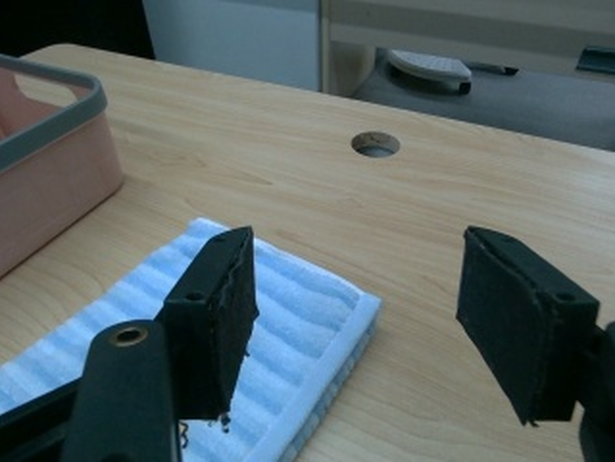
Along the optical axis, what's the offset from the folded blue towel at 298,316 to the worktop at 454,203, in centimetres? Round it.

10 centimetres

which is deeper the spot at pixel 452,231 or the spot at pixel 129,31

the spot at pixel 129,31

Need depth of the spot at pixel 404,95 from the camera. (in centimetres) Round it.

178 centimetres

How far from the camera would you say the spot at pixel 592,35 is, in centimetres? Round it.

109 centimetres

between the spot at pixel 408,37 and the spot at pixel 333,426 which is further from camera

the spot at pixel 408,37

